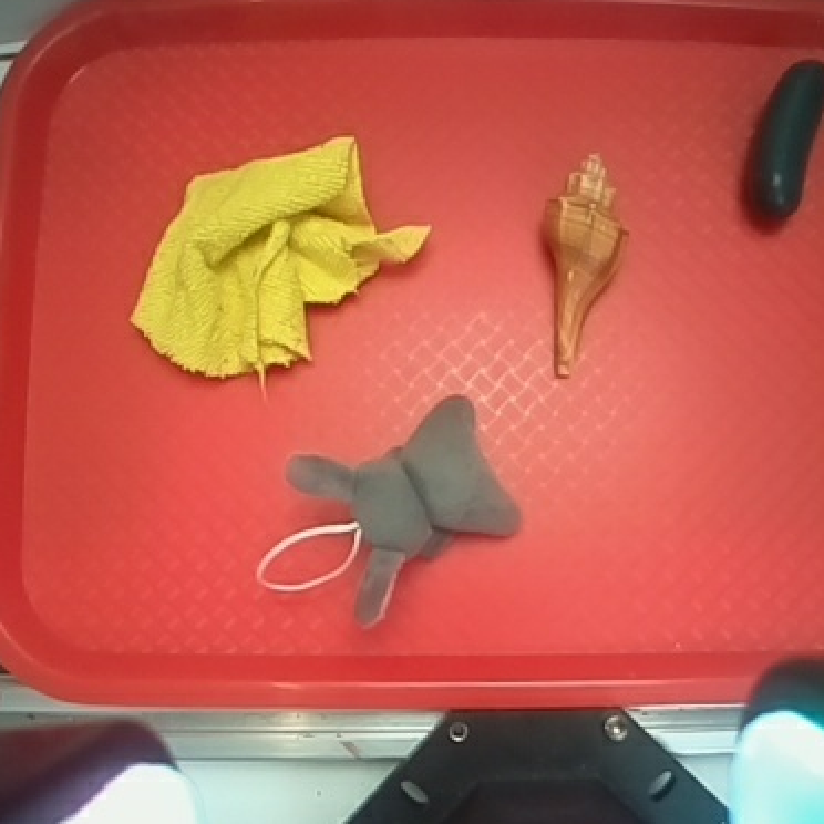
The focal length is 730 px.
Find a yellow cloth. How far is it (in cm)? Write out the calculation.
Position in the image: (271, 238)
Opposite edges: (165, 353), (358, 164)
Size in the image = √((358 - 165)² + (353 - 164)²) = 270 px
Physical size ≈ 10.2 cm
Distance from the camera = focal length · physical size / size in the image = 730 · 10.2 / 270 = 27.6 cm
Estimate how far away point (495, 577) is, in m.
0.284
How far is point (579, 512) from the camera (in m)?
0.288
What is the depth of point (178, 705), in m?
0.271
